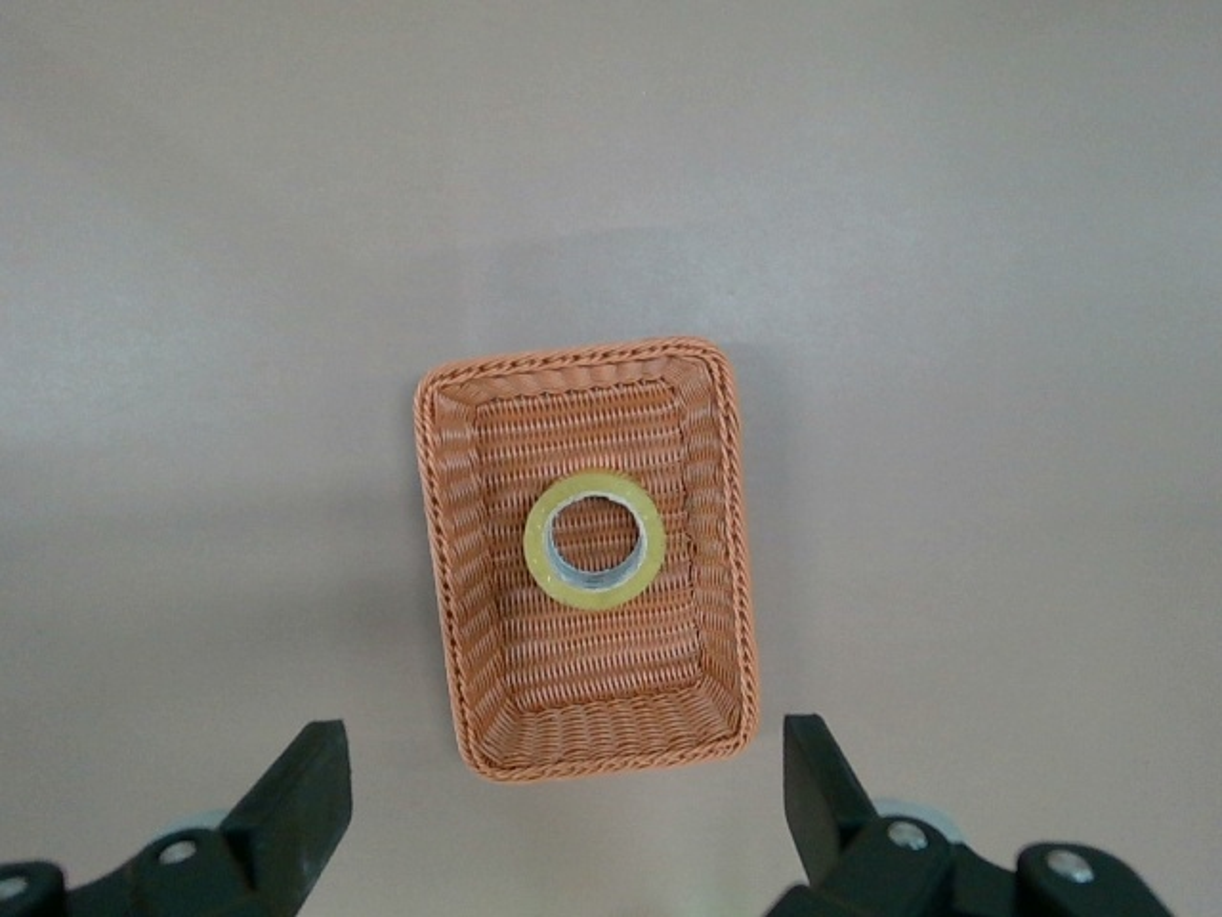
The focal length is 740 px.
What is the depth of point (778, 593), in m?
0.64
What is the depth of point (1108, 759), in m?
0.66
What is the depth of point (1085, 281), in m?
0.61
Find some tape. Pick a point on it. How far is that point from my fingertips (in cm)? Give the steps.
Where the fingertips would meet: pixel (566, 730), depth ≈ 16.4 cm
Tape: pixel (592, 591), depth ≈ 59.2 cm
Ahead = object depth − fingertip depth = 59.2 − 16.4 = 42.8 cm
Right of the fingertips ≈ -0.7 cm
Down from the fingertips ≈ 4.4 cm
Total distance = √(ahead² + right² + down²) = √(42.8² + (-0.7)² + 4.4²) = 43.0 cm
